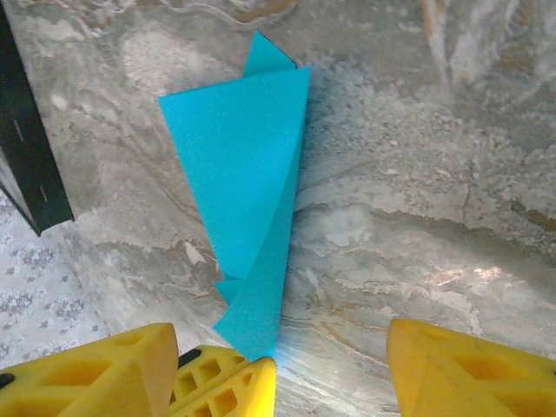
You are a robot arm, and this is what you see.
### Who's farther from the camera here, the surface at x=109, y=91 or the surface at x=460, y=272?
That would be the surface at x=109, y=91.

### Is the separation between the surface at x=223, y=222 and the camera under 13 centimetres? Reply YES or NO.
NO

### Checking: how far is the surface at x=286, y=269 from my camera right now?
Close to 16.5 centimetres.

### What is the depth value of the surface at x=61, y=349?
Roughly 62.9 centimetres.

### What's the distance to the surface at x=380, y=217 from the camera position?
Roughly 11.5 centimetres from the viewpoint.

